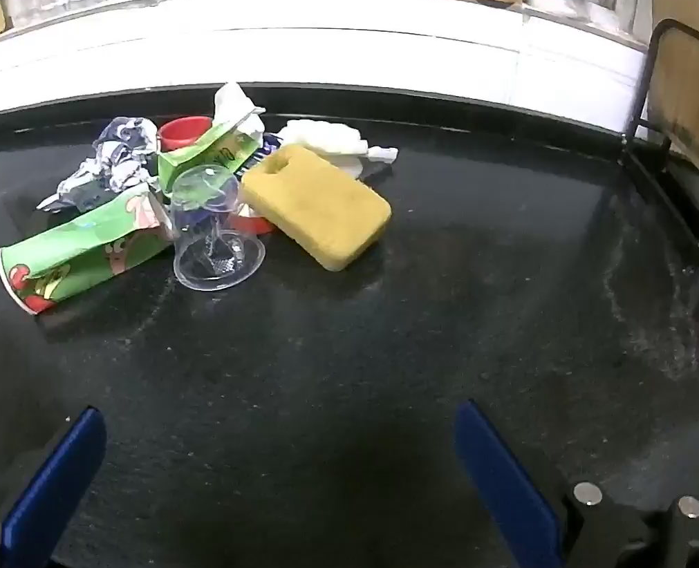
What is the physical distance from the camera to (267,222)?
0.330 metres

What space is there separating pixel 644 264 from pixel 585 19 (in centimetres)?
31.1

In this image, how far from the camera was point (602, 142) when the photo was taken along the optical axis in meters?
0.481

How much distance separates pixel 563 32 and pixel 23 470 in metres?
0.592

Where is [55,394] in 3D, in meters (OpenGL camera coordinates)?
(-0.182, -0.071, -0.214)

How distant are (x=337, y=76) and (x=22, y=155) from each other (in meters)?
0.447

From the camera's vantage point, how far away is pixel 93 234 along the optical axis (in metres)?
0.253

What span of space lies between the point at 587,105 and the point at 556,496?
552mm

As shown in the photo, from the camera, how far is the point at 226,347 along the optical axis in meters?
0.254

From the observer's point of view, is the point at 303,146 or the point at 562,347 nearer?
the point at 562,347

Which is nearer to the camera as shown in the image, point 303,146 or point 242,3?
point 303,146

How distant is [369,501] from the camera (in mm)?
194

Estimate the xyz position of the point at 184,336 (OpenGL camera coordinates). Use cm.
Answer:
(-10.5, -3.4, -25.7)

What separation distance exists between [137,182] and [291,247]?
142 millimetres

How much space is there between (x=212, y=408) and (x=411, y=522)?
0.411ft

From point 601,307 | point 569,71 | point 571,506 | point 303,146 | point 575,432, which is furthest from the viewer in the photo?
point 569,71

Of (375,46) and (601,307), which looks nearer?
(601,307)

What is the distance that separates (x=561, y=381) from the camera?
0.827 feet

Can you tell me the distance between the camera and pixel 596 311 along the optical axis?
0.978ft

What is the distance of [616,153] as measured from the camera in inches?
19.08

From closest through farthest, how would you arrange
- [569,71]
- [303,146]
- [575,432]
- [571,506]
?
[571,506]
[575,432]
[303,146]
[569,71]

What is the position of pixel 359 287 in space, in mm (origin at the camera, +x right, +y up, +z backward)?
(7, -3, -298)

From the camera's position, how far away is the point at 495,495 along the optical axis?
0.091 meters
